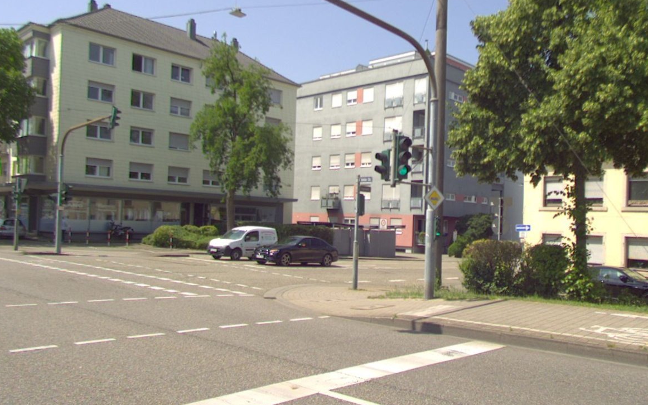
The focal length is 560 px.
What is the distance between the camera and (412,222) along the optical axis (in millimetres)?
58514

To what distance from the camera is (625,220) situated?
24.2m

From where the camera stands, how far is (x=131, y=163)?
150ft

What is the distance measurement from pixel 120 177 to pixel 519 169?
36.6 meters

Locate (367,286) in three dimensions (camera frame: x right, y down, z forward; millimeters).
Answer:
(1582, 2939, 19941)

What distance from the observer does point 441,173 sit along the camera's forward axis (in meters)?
16.0

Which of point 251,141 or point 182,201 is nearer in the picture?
point 251,141

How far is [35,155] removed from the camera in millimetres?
43269

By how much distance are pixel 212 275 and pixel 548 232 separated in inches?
665

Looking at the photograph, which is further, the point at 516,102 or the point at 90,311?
the point at 516,102

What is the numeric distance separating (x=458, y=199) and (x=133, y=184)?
34.3m

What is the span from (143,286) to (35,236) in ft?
110

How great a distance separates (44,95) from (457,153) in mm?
41762

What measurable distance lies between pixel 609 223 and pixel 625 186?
72.1 inches

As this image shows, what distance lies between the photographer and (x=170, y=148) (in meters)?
48.4

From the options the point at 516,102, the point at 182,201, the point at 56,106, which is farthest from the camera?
the point at 182,201

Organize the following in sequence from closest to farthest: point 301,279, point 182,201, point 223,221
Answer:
point 301,279
point 182,201
point 223,221

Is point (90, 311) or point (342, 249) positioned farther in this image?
point (342, 249)

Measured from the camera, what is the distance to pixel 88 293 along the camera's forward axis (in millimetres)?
12944

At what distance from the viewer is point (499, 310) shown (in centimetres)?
989

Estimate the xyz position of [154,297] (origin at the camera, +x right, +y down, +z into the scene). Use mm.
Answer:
(-3770, 2068, 12824)

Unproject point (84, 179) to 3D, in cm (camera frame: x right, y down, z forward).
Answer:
(-1783, -164, 4339)

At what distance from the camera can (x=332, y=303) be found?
12.9 metres
